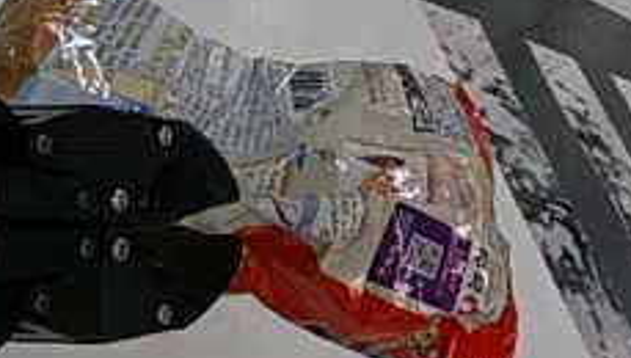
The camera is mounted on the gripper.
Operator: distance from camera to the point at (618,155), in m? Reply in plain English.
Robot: Seen from the camera, the point at (618,155) lies at a depth of 2.62 m.
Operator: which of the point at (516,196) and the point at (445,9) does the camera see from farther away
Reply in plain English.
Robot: Of the point at (516,196) and the point at (445,9), the camera is farther from the point at (445,9).
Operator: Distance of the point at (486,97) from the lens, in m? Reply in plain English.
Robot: The point at (486,97) appears at a camera distance of 2.31 m.
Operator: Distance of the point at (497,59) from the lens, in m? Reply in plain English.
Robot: In camera coordinates, the point at (497,59) has a depth of 2.56 m.
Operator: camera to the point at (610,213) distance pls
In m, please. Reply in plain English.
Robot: Looking through the camera, the point at (610,213) is about 2.26 m away.
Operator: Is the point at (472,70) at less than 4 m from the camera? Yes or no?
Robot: Yes
